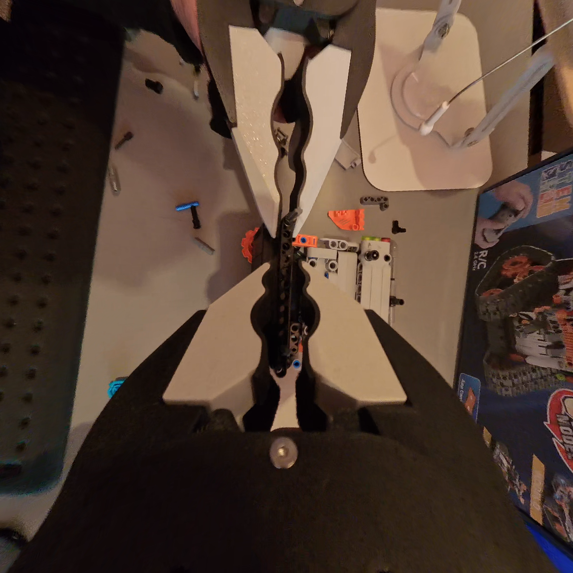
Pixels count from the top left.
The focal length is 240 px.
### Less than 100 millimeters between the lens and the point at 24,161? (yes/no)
no

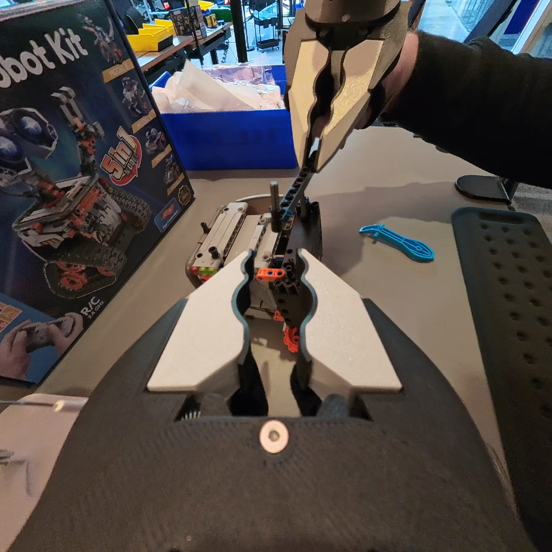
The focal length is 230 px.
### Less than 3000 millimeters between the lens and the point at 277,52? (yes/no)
no

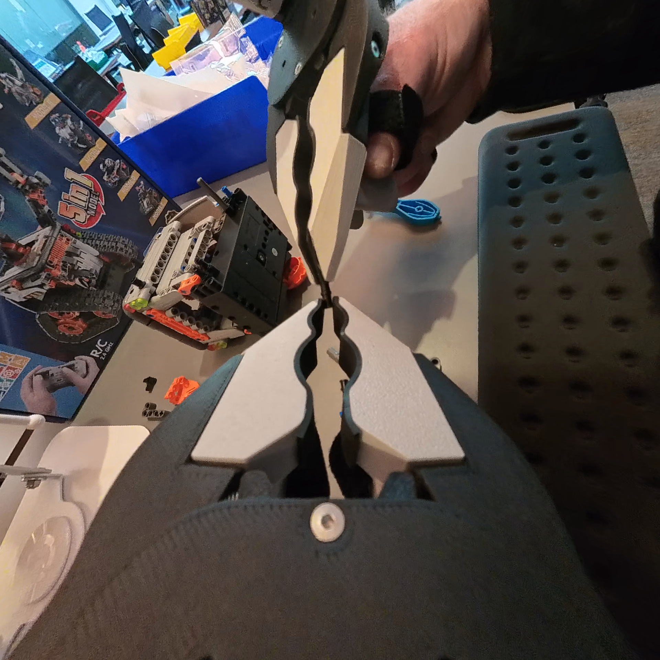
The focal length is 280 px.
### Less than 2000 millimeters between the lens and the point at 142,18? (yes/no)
no

